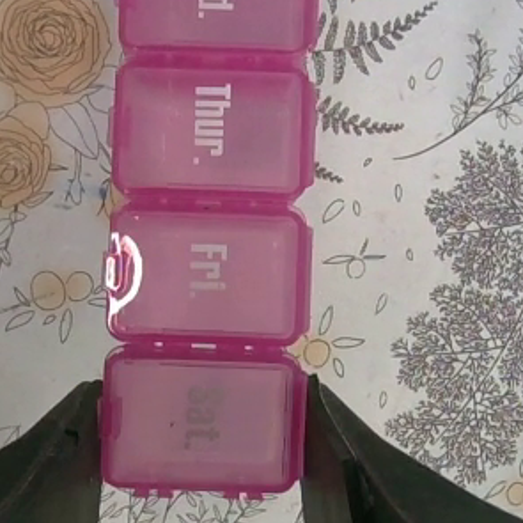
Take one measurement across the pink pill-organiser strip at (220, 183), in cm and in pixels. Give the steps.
Real span ≈ 3.9 cm
Edges: (113, 180), (308, 186)
Span in the image = √((308 - 113)² + (186 - 180)²) = 195 px
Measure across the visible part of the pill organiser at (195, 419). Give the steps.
Real span ≈ 2.7 cm
Edges: (200, 489), (205, 351)
Span in the image = √((205 - 200)² + (489 - 351)²) = 138 px
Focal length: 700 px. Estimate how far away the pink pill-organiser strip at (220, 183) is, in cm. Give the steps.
Distance from the camera = focal length · real span / span in the image = 700 · 3.9 / 195 = 14.0 cm
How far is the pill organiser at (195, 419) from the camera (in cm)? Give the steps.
Distance from the camera = focal length · real span / span in the image = 700 · 2.7 / 138 = 13.7 cm
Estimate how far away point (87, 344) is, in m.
0.23
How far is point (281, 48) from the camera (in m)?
0.14
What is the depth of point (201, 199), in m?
0.14
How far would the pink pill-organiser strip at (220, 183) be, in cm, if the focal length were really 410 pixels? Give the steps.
Distance from the camera = focal length · real span / span in the image = 410 · 3.9 / 195 = 8.2 cm
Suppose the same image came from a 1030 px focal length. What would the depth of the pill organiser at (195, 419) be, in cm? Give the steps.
Distance from the camera = focal length · real span / span in the image = 1030 · 2.7 / 138 = 20.2 cm
